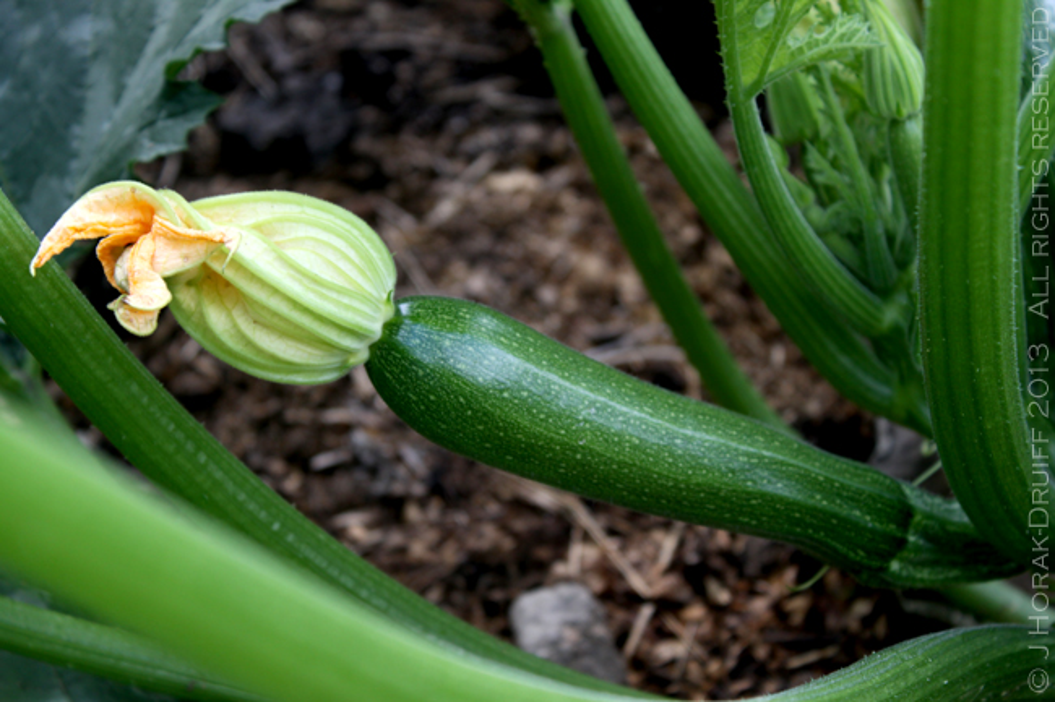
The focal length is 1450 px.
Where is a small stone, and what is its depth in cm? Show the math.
Pixel: (567, 629)
Endpoints: (518, 597), (625, 670)
Size in the image = √((625 - 518)² + (670 - 597)²) = 130 px
Physical size ≈ 4.1 cm
Depth = focal length · physical size / size in the image = 1450 · 4.1 / 130 = 45.7 cm
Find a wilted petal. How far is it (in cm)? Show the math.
Pixel: (103, 218)
Endpoints: (30, 263), (156, 195)
Size in the image = √((156 - 30)² + (263 - 195)²) = 143 px
Physical size ≈ 3.1 cm
Depth = focal length · physical size / size in the image = 1450 · 3.1 / 143 = 31.4 cm
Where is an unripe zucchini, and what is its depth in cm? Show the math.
Pixel: (659, 448)
Endpoints: (377, 346), (1005, 574)
Size in the image = √((1005 - 377)² + (574 - 346)²) = 668 px
Physical size ≈ 16.9 cm
Depth = focal length · physical size / size in the image = 1450 · 16.9 / 668 = 36.7 cm
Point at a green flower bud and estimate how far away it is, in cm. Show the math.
Pixel: (241, 273)
Endpoints: (55, 224), (390, 315)
Size in the image = √((390 - 55)² + (315 - 224)²) = 347 px
Physical size ≈ 8.0 cm
Depth = focal length · physical size / size in the image = 1450 · 8.0 / 347 = 33.4 cm
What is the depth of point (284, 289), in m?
0.334
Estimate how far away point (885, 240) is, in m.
0.387
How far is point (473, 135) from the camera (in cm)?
63.1
